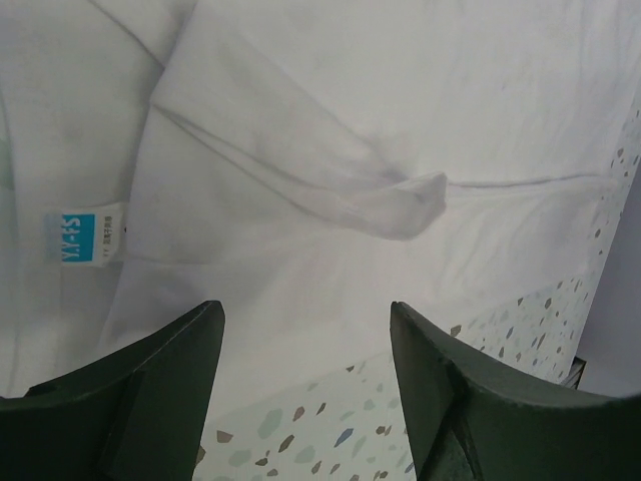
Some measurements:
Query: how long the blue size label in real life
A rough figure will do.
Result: 2cm
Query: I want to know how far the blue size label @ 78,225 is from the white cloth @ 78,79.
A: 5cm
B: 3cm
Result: A
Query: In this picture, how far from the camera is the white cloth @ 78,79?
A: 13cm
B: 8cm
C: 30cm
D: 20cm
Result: A
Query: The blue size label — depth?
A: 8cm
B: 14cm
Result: B
